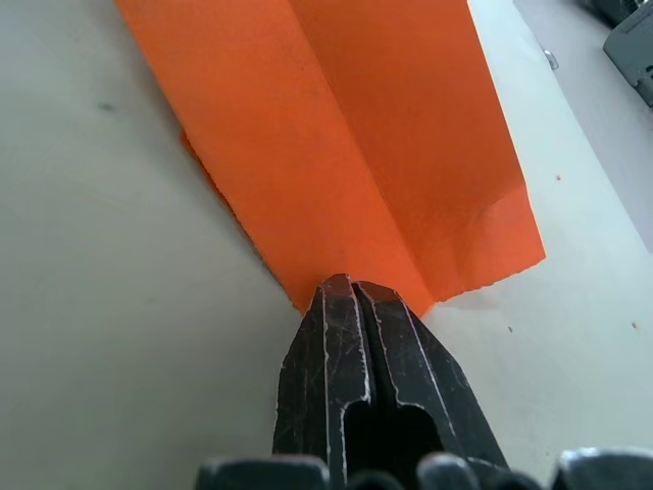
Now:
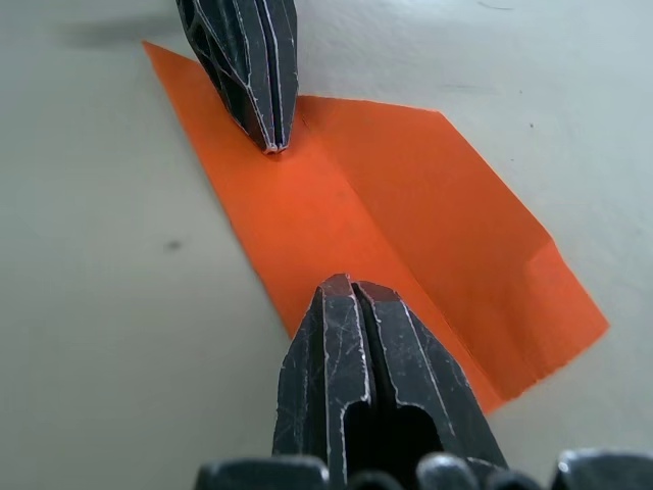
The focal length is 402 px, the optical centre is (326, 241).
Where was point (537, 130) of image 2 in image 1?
hidden
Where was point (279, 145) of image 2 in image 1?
moved
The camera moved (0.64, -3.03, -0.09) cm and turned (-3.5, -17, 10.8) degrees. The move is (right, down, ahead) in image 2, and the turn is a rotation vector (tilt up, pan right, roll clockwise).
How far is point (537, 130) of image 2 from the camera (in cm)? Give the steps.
In image 1: hidden, so can't triangulate
Estimated depth ~ 15.4 cm
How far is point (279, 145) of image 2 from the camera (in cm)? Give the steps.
In image 1: it moved, so can't triangulate
Estimated depth ~ 12.5 cm
